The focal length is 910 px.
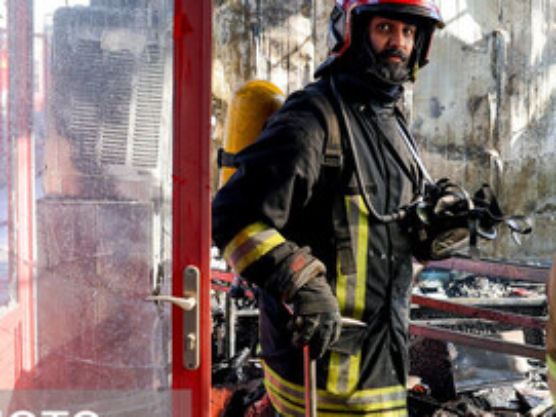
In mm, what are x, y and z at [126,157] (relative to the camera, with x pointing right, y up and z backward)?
(-437, 151, -2727)

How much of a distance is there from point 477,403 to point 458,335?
89 cm

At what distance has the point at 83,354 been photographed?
2.84 meters

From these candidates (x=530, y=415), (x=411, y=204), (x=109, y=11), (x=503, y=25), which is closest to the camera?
(x=109, y=11)

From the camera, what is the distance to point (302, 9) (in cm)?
768

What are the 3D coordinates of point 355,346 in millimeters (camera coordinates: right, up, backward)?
(264, -461, -3051)

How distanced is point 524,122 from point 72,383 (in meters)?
5.62

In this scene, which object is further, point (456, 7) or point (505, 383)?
point (456, 7)

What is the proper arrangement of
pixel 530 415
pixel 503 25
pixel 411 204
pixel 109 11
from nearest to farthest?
pixel 109 11
pixel 411 204
pixel 530 415
pixel 503 25

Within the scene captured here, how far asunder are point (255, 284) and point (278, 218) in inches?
8.7

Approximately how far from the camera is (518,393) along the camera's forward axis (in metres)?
5.04

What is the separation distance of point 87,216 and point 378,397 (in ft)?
3.69

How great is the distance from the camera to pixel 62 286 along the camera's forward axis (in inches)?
111

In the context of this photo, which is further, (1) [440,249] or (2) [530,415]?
(2) [530,415]

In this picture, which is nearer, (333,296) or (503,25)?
(333,296)

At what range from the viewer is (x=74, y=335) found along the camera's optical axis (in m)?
2.83

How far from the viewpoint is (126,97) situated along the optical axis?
8.92ft

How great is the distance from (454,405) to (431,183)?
2081 mm

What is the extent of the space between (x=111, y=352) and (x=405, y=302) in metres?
1.02

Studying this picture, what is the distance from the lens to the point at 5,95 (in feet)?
8.91

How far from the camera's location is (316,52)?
771 cm

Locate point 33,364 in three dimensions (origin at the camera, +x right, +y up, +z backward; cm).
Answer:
(-73, -47, -287)

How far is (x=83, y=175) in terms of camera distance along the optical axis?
2.73 meters
